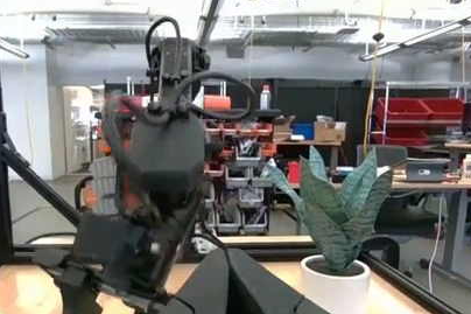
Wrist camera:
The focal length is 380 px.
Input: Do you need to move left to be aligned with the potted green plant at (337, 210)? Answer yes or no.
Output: no
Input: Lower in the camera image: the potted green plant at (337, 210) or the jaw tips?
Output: the jaw tips
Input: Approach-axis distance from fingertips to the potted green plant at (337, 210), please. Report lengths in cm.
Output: 34.8
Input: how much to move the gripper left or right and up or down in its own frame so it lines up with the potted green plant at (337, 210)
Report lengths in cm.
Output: right: 18.1, down: 12.6
